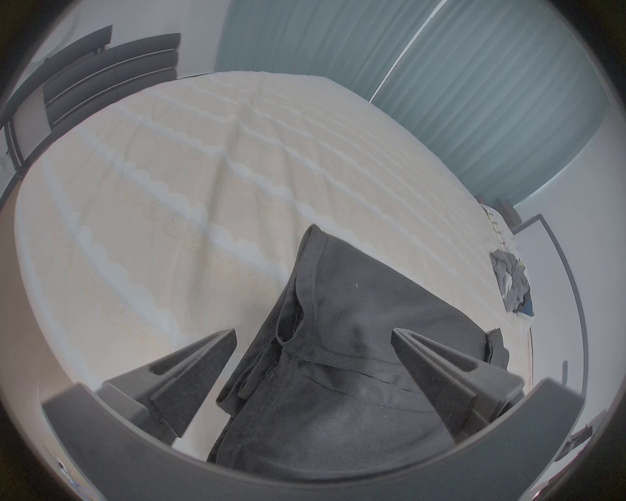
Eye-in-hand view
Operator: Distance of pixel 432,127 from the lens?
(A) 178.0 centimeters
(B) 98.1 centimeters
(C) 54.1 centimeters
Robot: B
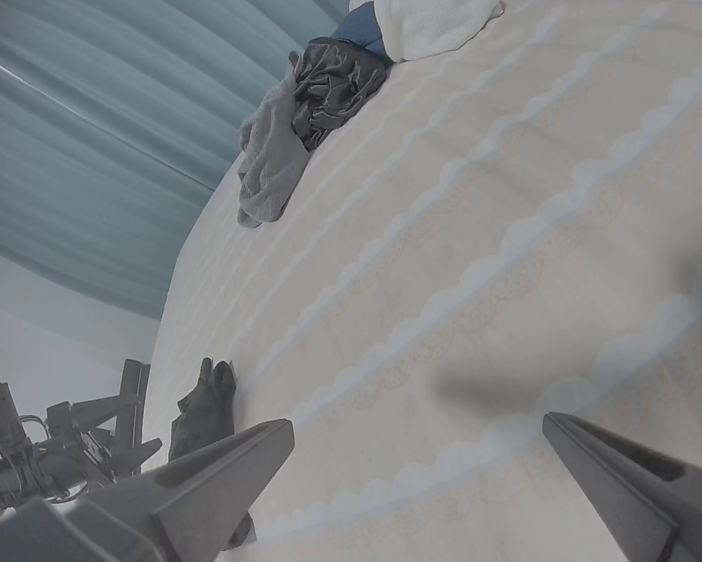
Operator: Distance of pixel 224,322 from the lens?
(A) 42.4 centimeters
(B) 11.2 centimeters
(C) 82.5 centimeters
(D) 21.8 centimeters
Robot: A
